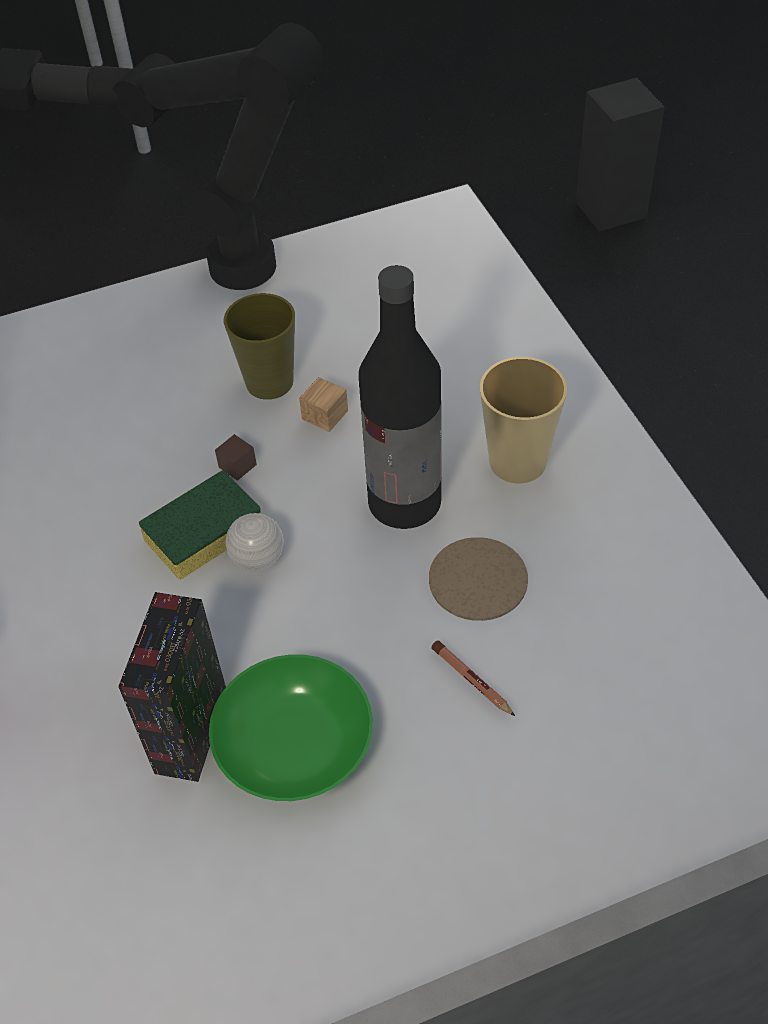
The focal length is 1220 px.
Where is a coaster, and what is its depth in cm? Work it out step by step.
Position in the image: (478, 579)
Edge pixels: (429, 579), (527, 579)
Size in pixels = 527 - 429 = 98 px
True size: about 9.6 cm
Depth = focal length * true size / size in pixels = 1220 * 9.6 / 98 = 119.5 cm
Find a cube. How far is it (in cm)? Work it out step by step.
Position in the image: (323, 404)
Edge pixels: (302, 394), (344, 413)
Size in pixels = sqrt((344 - 302)^2 + (413 - 394)^2) = 46 px
True size: about 5.1 cm
Depth = focal length * true size / size in pixels = 1220 * 5.1 / 46 = 135.3 cm
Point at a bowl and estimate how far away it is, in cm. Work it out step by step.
Position in the image: (290, 727)
Edge pixels: (209, 727), (372, 727)
Size in pixels = 372 - 209 = 163 px
True size: about 14.4 cm
Depth = focal length * true size / size in pixels = 1220 * 14.4 / 163 = 107.8 cm
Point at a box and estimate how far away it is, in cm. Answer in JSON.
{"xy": [173, 685], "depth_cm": 97.1}
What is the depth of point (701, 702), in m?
1.111
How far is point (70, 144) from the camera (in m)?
2.720
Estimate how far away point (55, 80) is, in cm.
150.7
